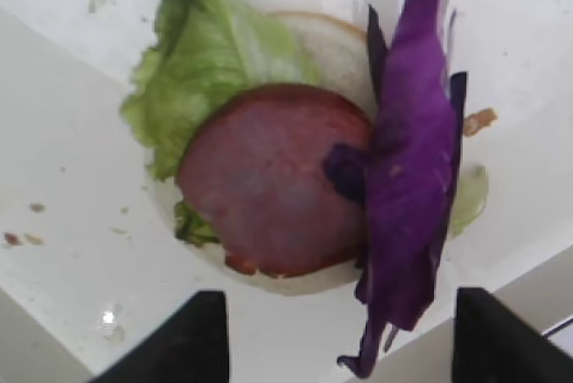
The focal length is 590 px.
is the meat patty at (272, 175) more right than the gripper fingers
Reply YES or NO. NO
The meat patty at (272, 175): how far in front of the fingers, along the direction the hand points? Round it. about 0.05 m
